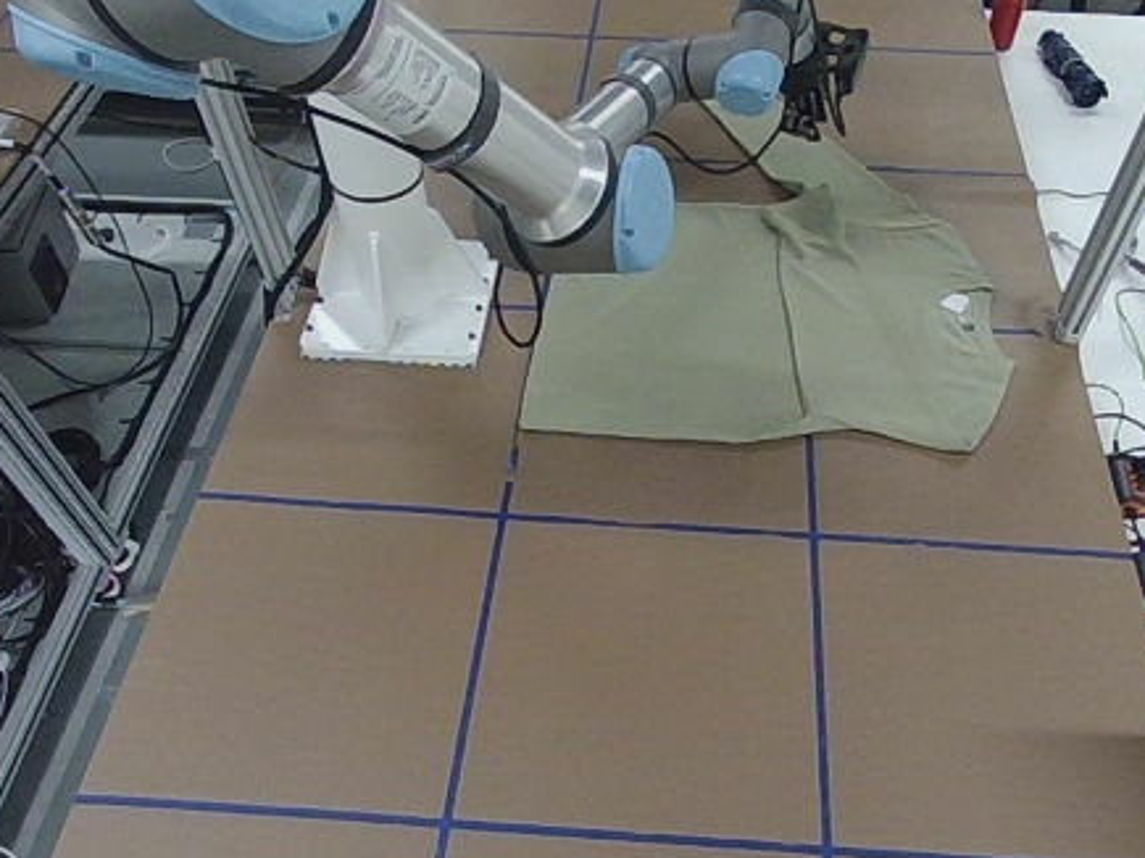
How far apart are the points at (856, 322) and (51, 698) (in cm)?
169.6
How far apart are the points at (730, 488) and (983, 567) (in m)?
0.332
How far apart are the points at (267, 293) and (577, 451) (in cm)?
54.9
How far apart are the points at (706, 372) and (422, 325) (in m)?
0.425
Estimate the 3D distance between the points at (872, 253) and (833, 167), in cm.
22.0
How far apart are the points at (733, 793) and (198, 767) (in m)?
0.580
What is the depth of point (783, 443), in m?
1.322
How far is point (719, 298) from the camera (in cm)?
148.1
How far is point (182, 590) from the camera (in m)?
1.184
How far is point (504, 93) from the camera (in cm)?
77.6
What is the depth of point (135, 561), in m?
2.206
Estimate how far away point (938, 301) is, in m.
1.477
